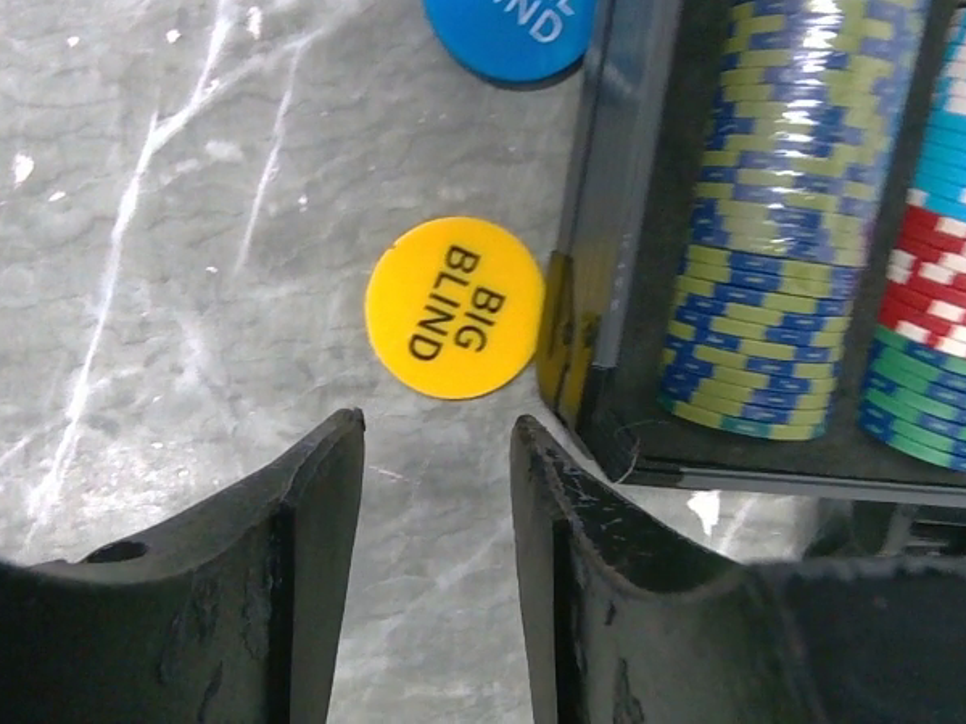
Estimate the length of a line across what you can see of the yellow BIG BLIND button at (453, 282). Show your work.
True span: about 5.0 cm
Opposite edges: (453, 218), (453, 398)
Span in the image = 398 - 218 = 180 px
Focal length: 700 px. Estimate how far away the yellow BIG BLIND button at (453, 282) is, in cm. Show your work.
Depth = focal length * true span / span in the image = 700 * 5.0 / 180 = 19.4 cm
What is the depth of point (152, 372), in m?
0.18
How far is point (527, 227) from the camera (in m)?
0.20
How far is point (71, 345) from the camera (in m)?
0.18
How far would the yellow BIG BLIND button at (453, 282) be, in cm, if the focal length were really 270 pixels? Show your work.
Depth = focal length * true span / span in the image = 270 * 5.0 / 180 = 7.5 cm
